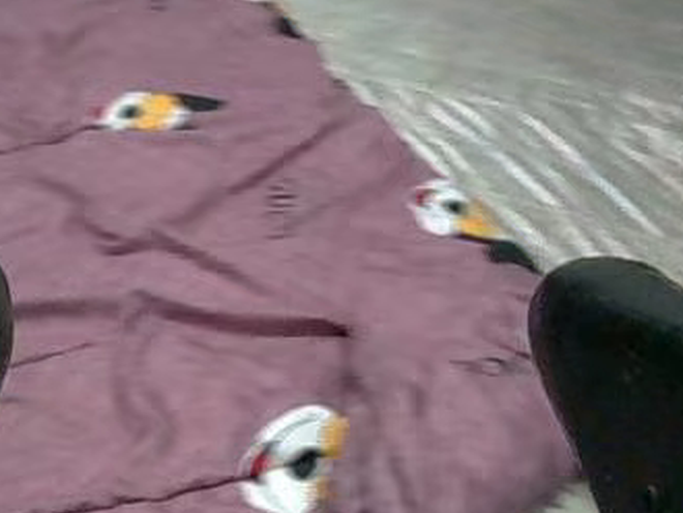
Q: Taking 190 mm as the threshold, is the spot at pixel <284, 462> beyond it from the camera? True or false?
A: true
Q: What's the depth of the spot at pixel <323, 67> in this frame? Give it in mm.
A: 892 mm
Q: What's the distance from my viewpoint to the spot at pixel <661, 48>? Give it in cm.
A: 107.2 cm
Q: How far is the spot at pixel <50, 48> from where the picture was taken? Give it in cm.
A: 86.5 cm
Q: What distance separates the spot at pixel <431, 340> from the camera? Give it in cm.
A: 54.2 cm
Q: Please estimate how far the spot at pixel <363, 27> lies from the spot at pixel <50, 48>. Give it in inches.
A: 14.9 in
